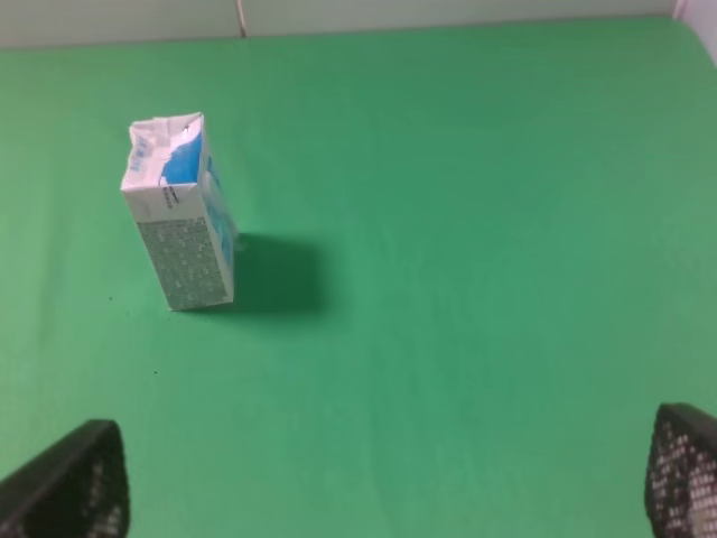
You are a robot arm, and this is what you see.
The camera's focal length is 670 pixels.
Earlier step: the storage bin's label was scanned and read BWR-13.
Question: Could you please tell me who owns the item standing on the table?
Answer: Can't tell from the photo

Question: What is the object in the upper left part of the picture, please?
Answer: A small white and blue carton

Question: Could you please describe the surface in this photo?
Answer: It is a plain, flat green surface.

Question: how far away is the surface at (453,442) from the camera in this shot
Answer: 37.3 cm

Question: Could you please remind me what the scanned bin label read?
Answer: BWR-13

